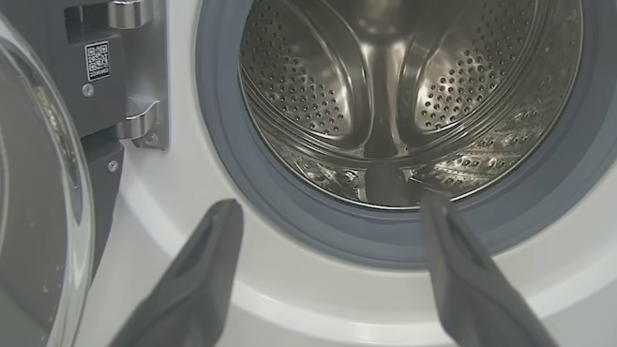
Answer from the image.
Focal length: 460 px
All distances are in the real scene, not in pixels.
The straight-line distance between the spot at (405, 101) and the spot at (614, 295) is 0.403m.
Measured from the camera, the spot at (163, 318) is 0.078m away.
The camera is separated from the spot at (468, 31) by 0.651m.
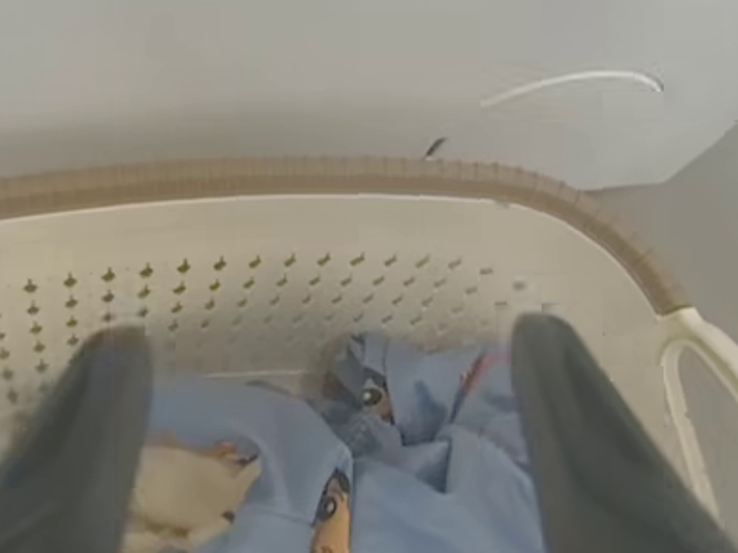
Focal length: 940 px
The straight-line distance between the spot at (628, 479) and the spot at (178, 208) is 0.228m.
Measured from the camera, the spot at (178, 208) is 0.290m away.
The camera is separated from the spot at (218, 206) by 0.295m.
